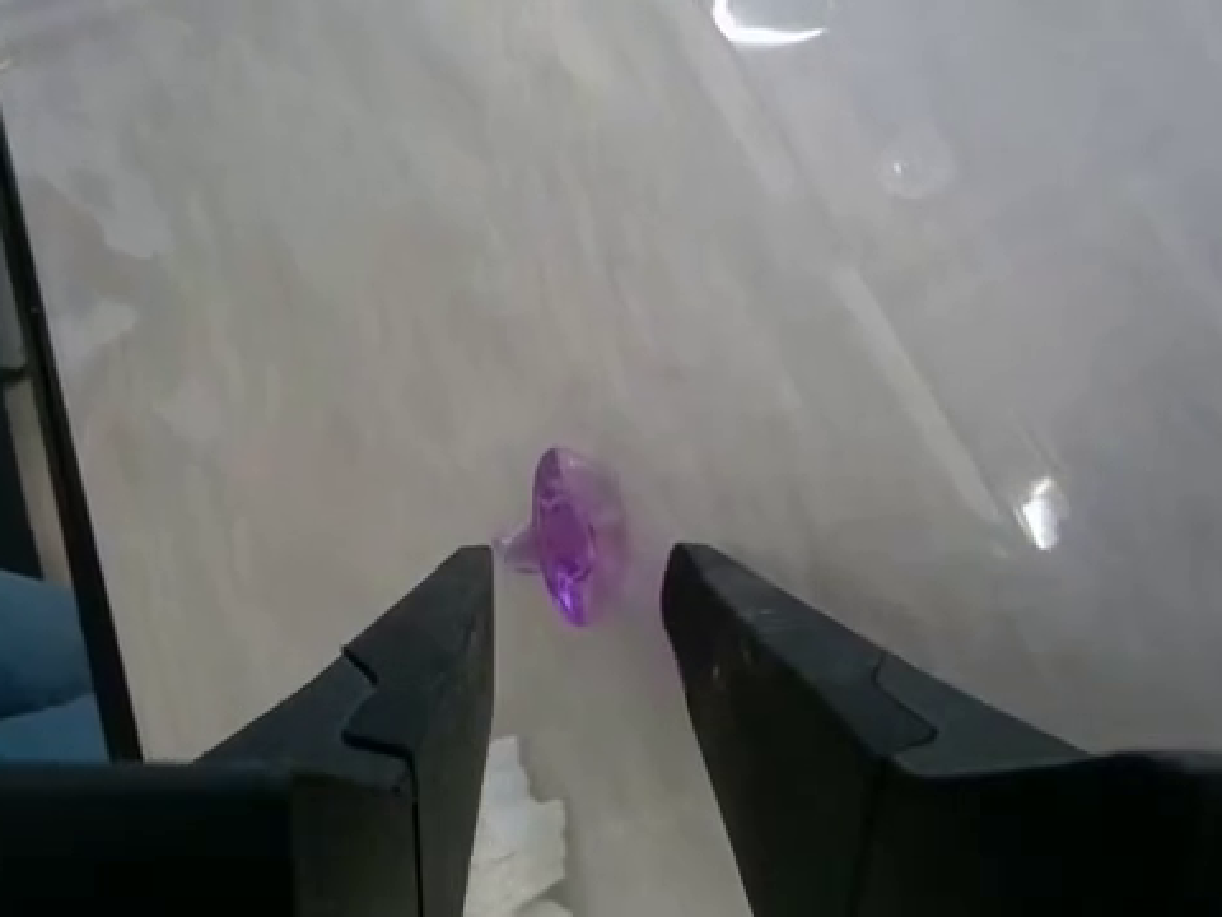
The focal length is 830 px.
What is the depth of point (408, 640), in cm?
7.8
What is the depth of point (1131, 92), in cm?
7.3
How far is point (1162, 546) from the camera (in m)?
0.071
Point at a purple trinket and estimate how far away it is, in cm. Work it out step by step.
Pixel: (571, 538)
Edge pixels: (548, 595), (605, 467)
Size in the image = sqrt((605 - 548)**2 + (595 - 467)**2) = 140 px
Real size ~ 1.9 cm
Distance from the camera = focal length * real size / size in the image = 830 * 1.9 / 140 = 11.3 cm
